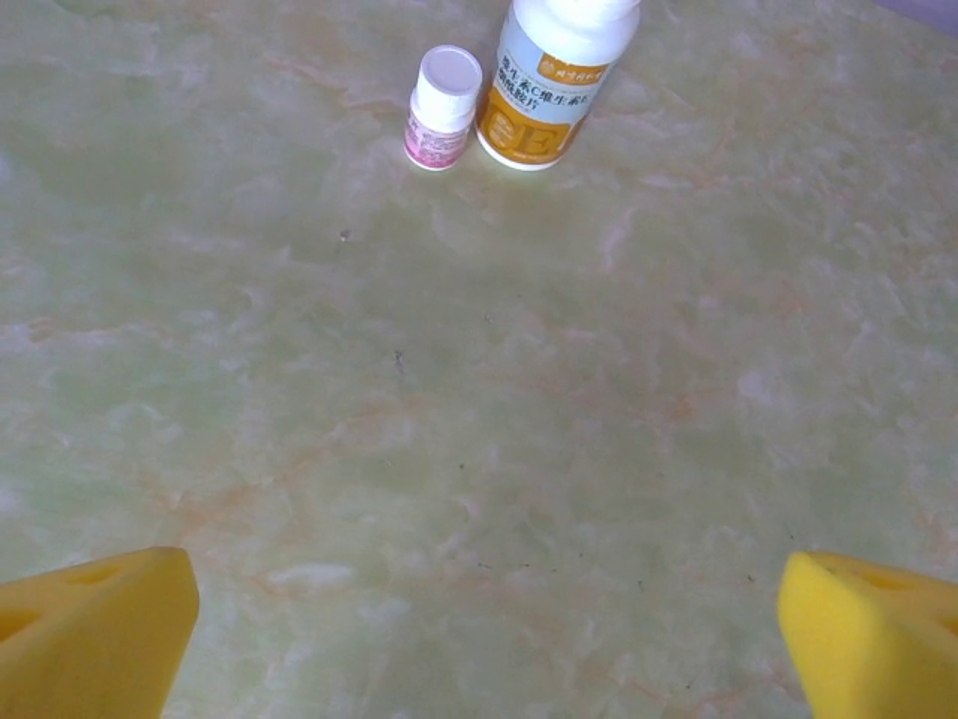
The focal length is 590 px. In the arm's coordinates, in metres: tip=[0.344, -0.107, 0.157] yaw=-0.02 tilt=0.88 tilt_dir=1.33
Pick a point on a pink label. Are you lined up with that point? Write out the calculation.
Pink label: at (434, 149)
Going straight down, the gripper lands at: (390, 557)
Offset right in the picture ≈ 0.005 m
Offset up in the picture ≈ 0.175 m
Picture right, in the arm's axes = (cos(yaw), sin(yaw)) = (cos(-0.02), sin(-0.02)) = (1.000, -0.020)
Picture up, in the arm's axes = (-sin(yaw), cos(yaw)) = (0.020, 1.000)
Move = offset right × picture right + offset up × picture up = 0.005 × (1.000, -0.020) + 0.175 × (0.020, 1.000) = (0.009, 0.175) m
Target = tip + move = (0.344, -0.107) + (0.009, 0.175) = (0.353, 0.068) m
Distance to move = √(0.009² + 0.175²) = 0.175 m
Lined up (within 0.02 m)? 0.175 ≥ 0.02, so no
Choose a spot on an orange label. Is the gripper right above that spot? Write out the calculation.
Orange label: at (563, 74)
Going straight down, the gripper lands at: (390, 557)
Offset right in the picture ≈ 0.048 m
Offset up in the picture ≈ 0.181 m
Picture right, in the arm's axes = (cos(yaw), sin(yaw)) = (cos(-0.02), sin(-0.02)) = (1.000, -0.020)
Picture up, in the arm's axes = (-sin(yaw), cos(yaw)) = (0.020, 1.000)
Move = offset right × picture right + offset up × picture up = 0.048 × (1.000, -0.020) + 0.181 × (0.020, 1.000) = (0.052, 0.180) m
Target = tip + move = (0.344, -0.107) + (0.052, 0.180) = (0.396, 0.073) m
Distance to move = √(0.052² + 0.180²) = 0.187 m
Lined up (within 0.02 m)? 0.187 ≥ 0.02, so no
